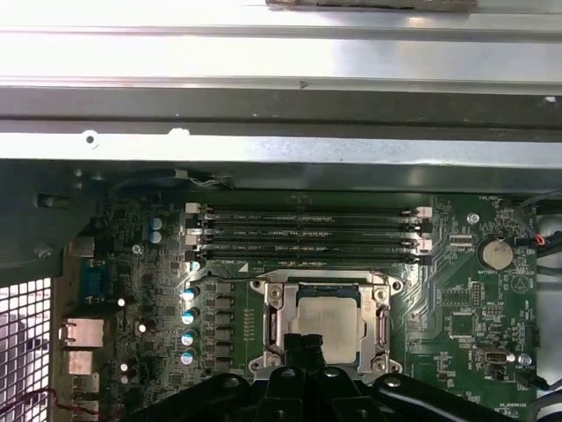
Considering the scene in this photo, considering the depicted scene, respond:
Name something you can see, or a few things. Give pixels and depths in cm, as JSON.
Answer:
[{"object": "cpu cover", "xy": [383, 320], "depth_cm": 22.8}]

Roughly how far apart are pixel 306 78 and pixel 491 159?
202 mm

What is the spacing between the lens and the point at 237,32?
265 mm

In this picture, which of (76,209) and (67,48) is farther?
(67,48)

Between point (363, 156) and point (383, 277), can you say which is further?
point (383, 277)

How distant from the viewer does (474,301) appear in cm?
23.4

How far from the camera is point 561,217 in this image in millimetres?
251

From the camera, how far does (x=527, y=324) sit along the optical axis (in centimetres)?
23.4

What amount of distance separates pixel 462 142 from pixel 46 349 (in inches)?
9.06

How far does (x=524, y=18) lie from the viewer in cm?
26.2

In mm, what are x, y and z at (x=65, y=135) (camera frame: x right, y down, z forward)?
(-55, -20, 89)

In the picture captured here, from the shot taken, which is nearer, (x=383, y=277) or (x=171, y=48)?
(x=383, y=277)

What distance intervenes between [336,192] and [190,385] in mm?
163

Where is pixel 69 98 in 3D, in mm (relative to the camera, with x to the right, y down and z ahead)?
(-53, -30, 88)

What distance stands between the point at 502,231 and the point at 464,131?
18.4 cm

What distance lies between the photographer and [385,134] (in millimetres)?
89

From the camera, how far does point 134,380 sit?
0.23m

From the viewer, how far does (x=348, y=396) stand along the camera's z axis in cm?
10.0
